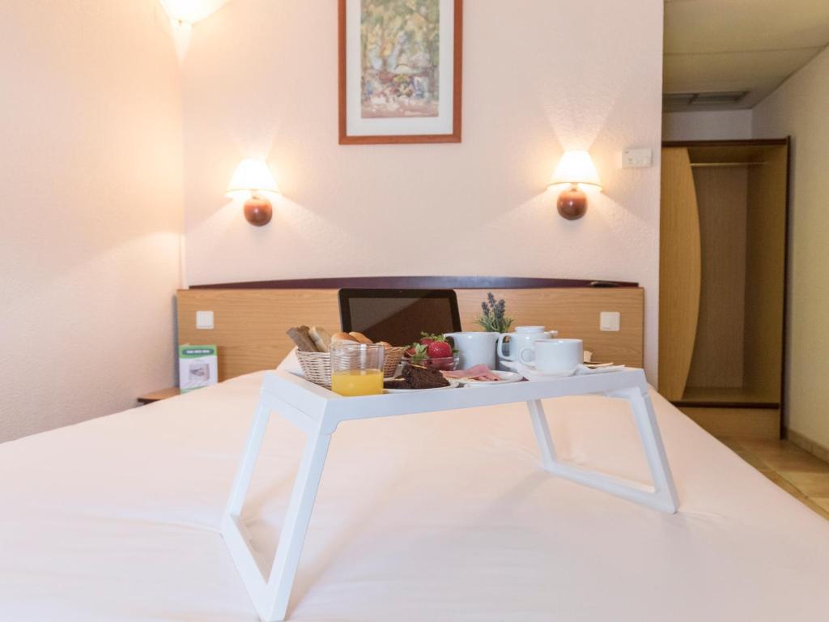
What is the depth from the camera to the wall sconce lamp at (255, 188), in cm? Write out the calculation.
Edges: (253, 158), (253, 226)
Physical size parallel to the image plane ≈ 32.9 cm
Apparent size = 226 - 158 = 68 px
Focal length ≈ 580 px
Depth = focal length * physical size / apparent size = 580 * 32.9 / 68 = 280.6 cm
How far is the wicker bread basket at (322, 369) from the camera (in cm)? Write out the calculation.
Edges: (298, 362), (402, 357)
Physical size parallel to the image plane ≈ 15.2 cm
Apparent size = sqrt((402 - 298)^2 + (362 - 357)^2) = 104 px
Depth = focal length * physical size / apparent size = 580 * 15.2 / 104 = 84.8 cm
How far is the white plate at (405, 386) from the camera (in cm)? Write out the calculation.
Edges: (384, 385), (463, 385)
Physical size parallel to the image plane ≈ 10.9 cm
Apparent size = 463 - 384 = 79 px
Depth = focal length * physical size / apparent size = 580 * 10.9 / 79 = 80.0 cm
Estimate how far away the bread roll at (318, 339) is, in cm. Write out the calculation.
Edges: (314, 326), (328, 351)
Physical size parallel to the image plane ≈ 4.7 cm
Apparent size = sqrt((328 - 314)^2 + (351 - 326)^2) = 29 px
Depth = focal length * physical size / apparent size = 580 * 4.7 / 29 = 94.0 cm
